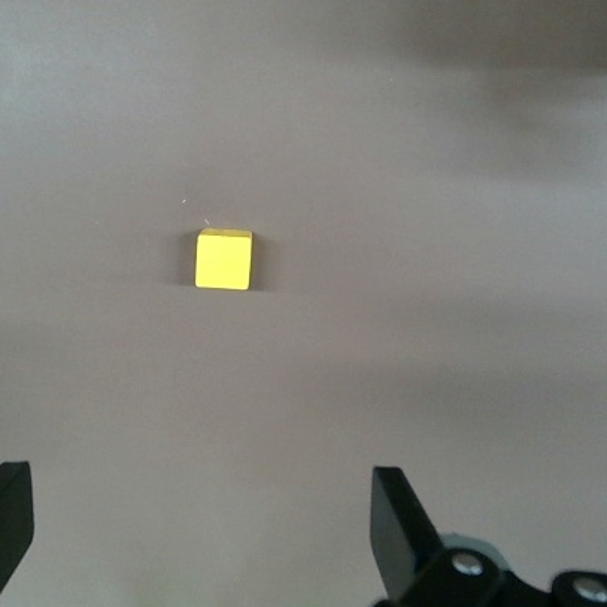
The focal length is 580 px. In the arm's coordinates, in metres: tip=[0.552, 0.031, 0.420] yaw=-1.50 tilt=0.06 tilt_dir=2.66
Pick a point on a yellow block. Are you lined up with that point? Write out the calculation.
Yellow block: pixel (222, 257)
Going straight down, the gripper lands at: (243, 266)
Gap right in the picture: about -0.018 m
Gap up in the picture: about 0.009 m
Picture right, in the arm's axes = (cos(yaw), sin(yaw)) = (cos(-1.50), sin(-1.50)) = (0.071, -0.997)
Picture up, in the arm's axes = (-sin(yaw), cos(yaw)) = (0.997, 0.071)
Move = gap right * picture right + gap up * picture up = -0.018 * (0.071, -0.997) + 0.009 * (0.997, 0.071) = (0.008, 0.019) m
Target = tip + move = (0.552, 0.031) + (0.008, 0.019) = (0.560, 0.050) m
Length of the move = sqrt(0.008^2 + 0.019^2) = 0.021 m
Lined up (within 0.02 m)? 0.021 >= 0.02, so no
